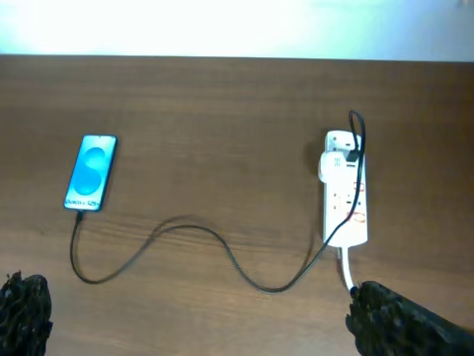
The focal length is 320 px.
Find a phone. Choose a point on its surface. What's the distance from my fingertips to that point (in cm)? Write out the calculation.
Where the fingertips would meet: at (204, 294), depth ~ 9.5 cm
Phone: at (95, 157), depth ~ 63.8 cm
Forward = object depth - fingertip depth = 63.8 - 9.5 = 54.3 cm
Right of the fingertips ~ -21.9 cm
Down from the fingertips ~ -7.3 cm
Distance = sqrt(forward**2 + right**2 + down**2) = sqrt(54.3**2 + (-21.9)**2 + (-7.3)**2) = 59.0 cm
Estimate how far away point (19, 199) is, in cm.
63.0
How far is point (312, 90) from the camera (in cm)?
66.2
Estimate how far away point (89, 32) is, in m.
0.701
